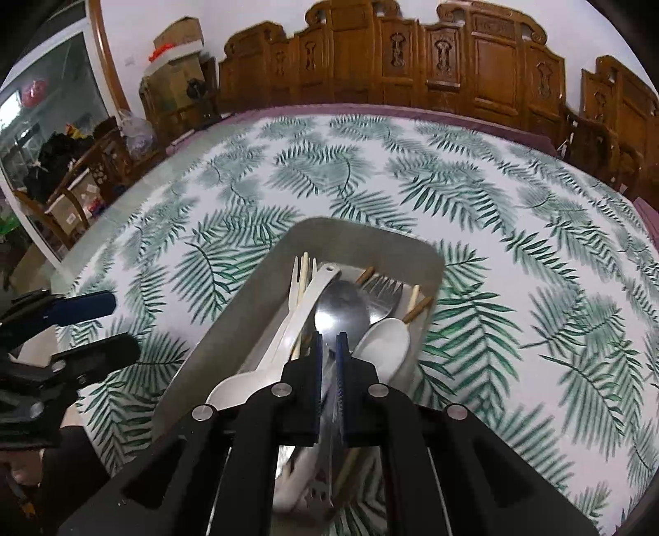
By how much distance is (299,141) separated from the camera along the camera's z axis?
47.3 cm

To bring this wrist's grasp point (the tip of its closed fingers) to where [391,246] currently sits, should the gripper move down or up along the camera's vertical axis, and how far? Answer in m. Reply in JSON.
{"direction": "up", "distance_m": 0.061}

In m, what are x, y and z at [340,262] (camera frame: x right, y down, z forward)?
(0.011, -0.015, 0.232)

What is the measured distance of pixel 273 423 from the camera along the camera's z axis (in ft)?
0.214

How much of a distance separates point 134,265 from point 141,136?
5.429ft

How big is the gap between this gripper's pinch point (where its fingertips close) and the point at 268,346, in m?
0.085

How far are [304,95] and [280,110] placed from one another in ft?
0.532

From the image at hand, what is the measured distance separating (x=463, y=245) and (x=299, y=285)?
6.69 inches

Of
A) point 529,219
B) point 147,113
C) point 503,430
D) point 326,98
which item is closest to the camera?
point 503,430

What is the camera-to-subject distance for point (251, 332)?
18.9 centimetres

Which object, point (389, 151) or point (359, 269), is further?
point (389, 151)

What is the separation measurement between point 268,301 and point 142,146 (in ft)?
6.052

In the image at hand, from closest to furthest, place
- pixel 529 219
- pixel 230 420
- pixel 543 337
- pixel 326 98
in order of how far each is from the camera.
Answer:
pixel 230 420
pixel 543 337
pixel 529 219
pixel 326 98

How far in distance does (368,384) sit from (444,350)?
0.114 meters

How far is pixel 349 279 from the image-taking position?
0.731ft

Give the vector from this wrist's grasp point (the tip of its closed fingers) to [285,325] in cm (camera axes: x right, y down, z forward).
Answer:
(-3.4, 0.0, 6.4)

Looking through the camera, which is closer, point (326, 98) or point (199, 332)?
point (199, 332)

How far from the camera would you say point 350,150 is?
1.343ft

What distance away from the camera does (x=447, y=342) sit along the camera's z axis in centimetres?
17.6

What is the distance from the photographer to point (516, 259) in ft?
0.693

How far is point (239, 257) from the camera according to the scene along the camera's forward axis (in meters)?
0.272

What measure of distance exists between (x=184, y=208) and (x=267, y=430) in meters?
0.424

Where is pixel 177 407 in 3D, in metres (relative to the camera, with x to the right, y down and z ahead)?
(-0.100, 0.086, 0.131)

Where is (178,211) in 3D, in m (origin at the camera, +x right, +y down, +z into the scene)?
(-0.261, -0.116, 0.377)

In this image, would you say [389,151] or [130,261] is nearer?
[130,261]

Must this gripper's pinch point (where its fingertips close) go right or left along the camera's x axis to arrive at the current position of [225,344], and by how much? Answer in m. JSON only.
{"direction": "left", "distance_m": 0.074}

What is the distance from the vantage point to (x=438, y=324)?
18.7 cm
